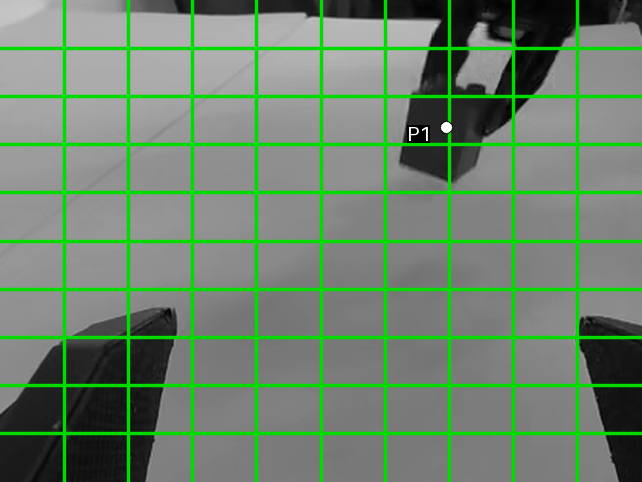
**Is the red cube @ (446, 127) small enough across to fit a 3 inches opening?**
yes

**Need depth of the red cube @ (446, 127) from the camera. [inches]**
12.3 inches

